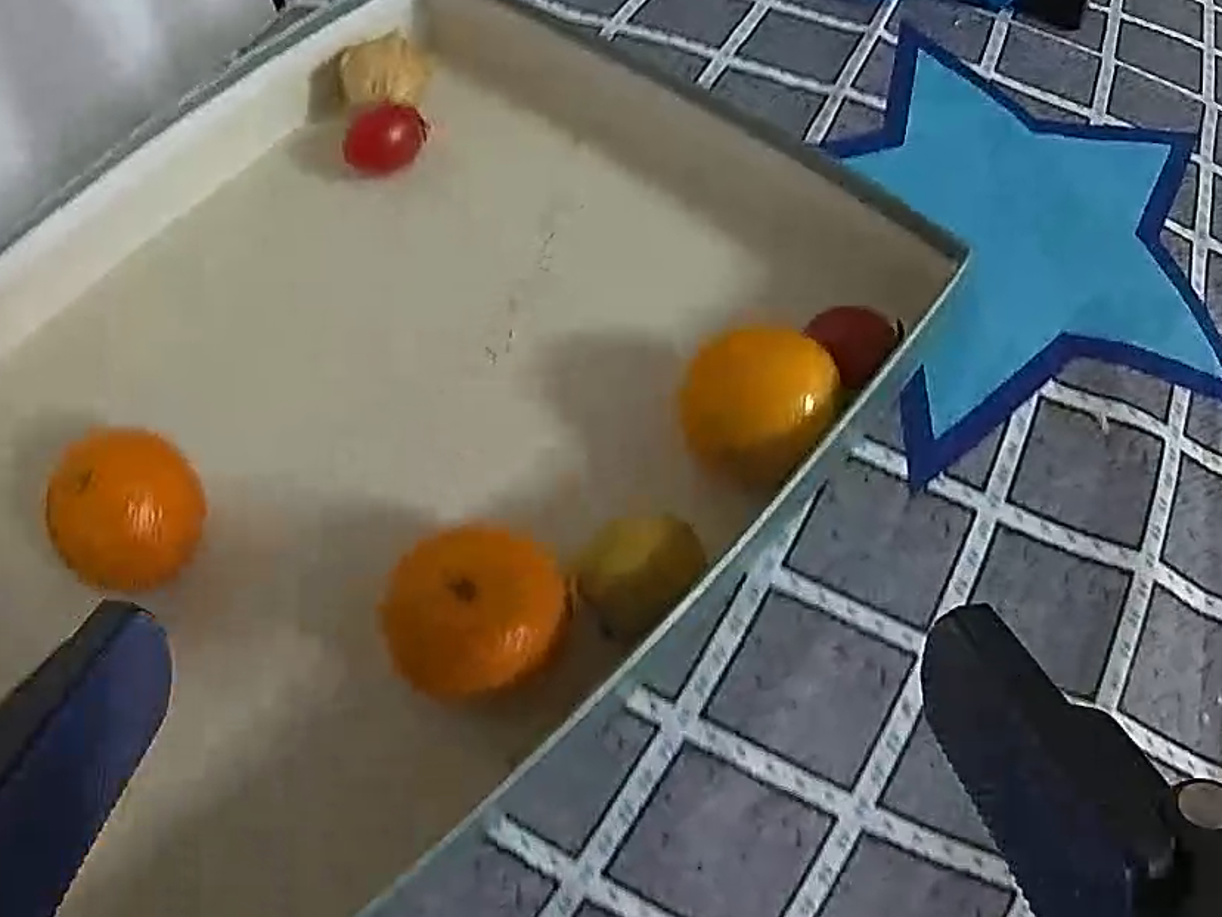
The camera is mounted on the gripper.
### Would a hand coming straight in from the right edge of the frame pass the yellow fruit near (635,566)'s horizontal position before reaching the red fruit near (388,133)'s?
A: no
B: yes
B

### After a pan to centre the red fruit near (388,133) that stops halfway, on which side of centre does the red fruit near (388,133) remain, left or right?
A: right
B: left
B

### With a dark bar growing down from the image's top, would the yellow fruit near (635,566) stay uncovered longer than the red fruit near (388,133)?
A: yes
B: no
A

